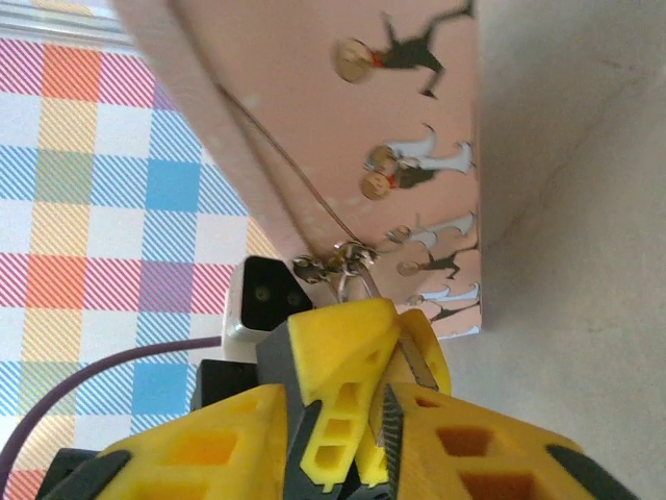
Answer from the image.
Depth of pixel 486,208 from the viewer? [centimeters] Approximately 26.5 cm
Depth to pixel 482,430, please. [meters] Approximately 0.070 m
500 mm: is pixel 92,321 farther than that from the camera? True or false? True
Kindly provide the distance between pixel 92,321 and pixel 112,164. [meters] Approximately 0.266 m
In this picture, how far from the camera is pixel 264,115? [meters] Approximately 0.105 m
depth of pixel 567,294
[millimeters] Approximately 192 mm
